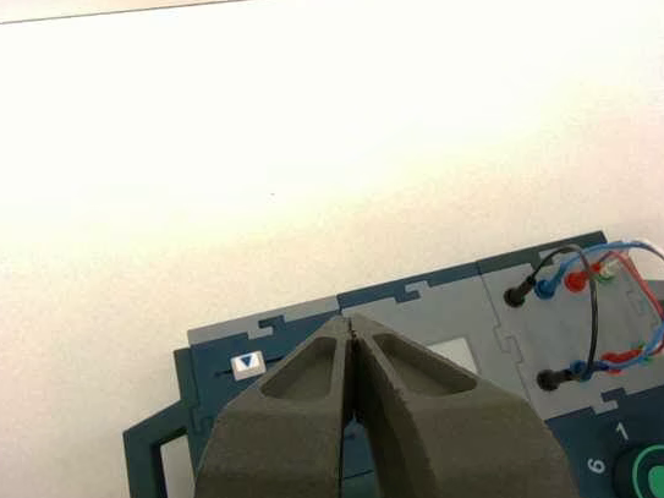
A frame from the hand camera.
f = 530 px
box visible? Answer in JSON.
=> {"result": true}
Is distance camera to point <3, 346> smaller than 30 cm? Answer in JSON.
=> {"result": false}
